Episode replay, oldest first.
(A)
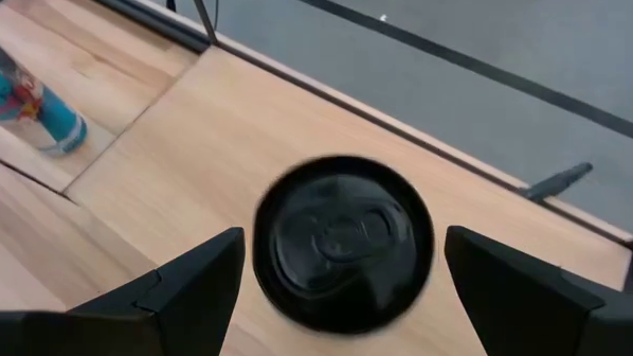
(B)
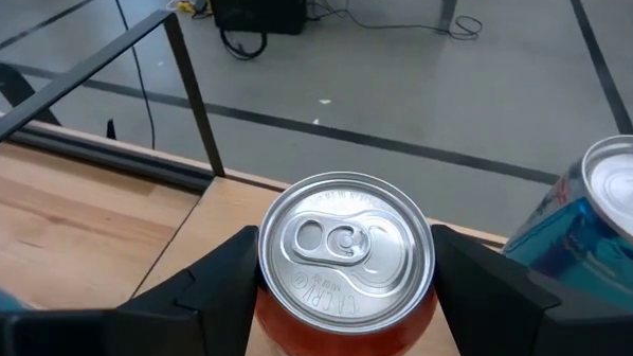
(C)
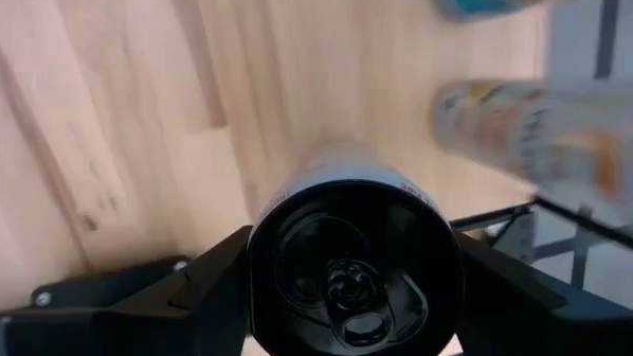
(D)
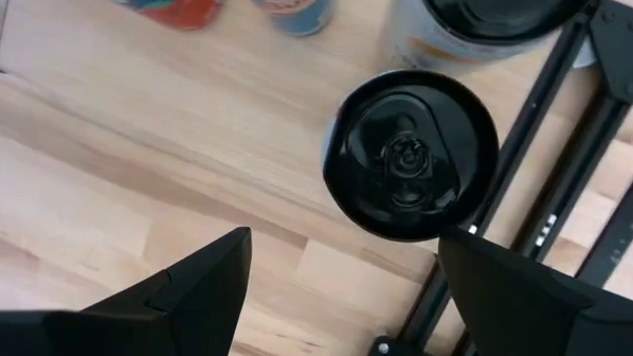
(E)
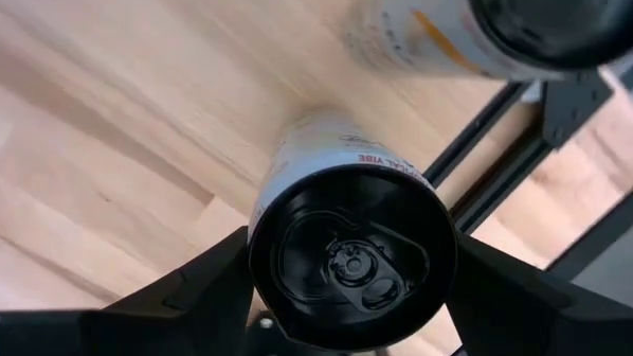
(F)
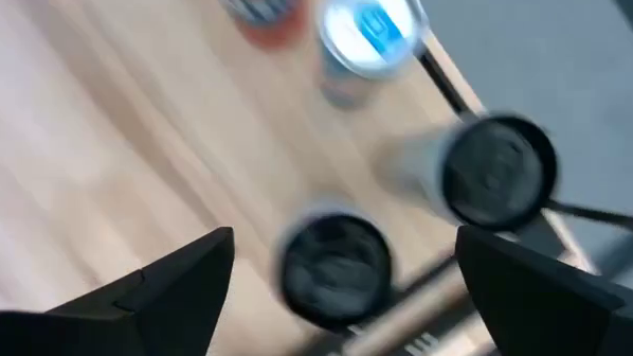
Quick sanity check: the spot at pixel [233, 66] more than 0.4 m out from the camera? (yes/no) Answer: No.
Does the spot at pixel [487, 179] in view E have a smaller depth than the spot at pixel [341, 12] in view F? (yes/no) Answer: No.
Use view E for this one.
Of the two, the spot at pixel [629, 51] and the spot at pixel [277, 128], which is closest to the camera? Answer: spot at pixel [629, 51]
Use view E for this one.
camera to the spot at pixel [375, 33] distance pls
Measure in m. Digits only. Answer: 0.144
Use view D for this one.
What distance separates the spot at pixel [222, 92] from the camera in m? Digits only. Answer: 0.270
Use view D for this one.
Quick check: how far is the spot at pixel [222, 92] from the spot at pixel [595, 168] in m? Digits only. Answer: 0.304
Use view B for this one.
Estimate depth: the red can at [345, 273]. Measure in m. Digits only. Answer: 0.099
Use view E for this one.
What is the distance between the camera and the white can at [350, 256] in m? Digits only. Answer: 0.092
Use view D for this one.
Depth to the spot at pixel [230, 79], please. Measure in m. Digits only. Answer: 0.268
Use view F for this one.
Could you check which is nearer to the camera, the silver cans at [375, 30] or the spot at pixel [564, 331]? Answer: spot at pixel [564, 331]
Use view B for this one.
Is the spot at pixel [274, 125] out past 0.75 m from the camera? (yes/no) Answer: Yes.
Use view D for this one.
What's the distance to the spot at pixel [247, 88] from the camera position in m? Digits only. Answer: 0.267
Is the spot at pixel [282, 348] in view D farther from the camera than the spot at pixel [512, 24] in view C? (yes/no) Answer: Yes.
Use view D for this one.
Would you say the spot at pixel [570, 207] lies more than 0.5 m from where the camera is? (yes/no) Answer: No.
